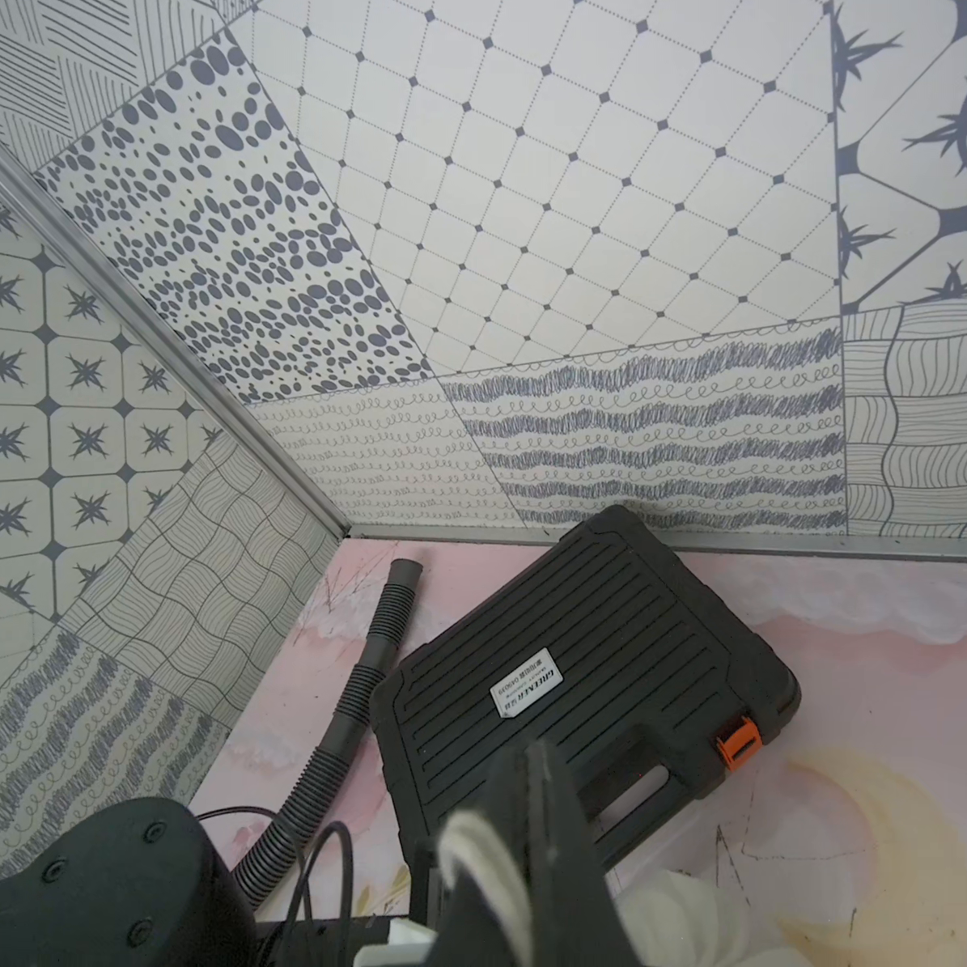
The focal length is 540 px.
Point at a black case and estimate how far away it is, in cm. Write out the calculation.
Position in the image: (667, 668)
Edge pixels: (475, 609), (648, 833)
Size in pixels = sqrt((648 - 475)**2 + (833 - 609)**2) = 283 px
True size ~ 26.9 cm
Distance from the camera = focal length * true size / size in pixels = 540 * 26.9 / 283 = 51.3 cm
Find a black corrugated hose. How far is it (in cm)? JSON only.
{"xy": [262, 867], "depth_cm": 57.7}
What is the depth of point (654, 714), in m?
0.473
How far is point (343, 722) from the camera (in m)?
0.653
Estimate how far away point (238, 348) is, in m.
0.732
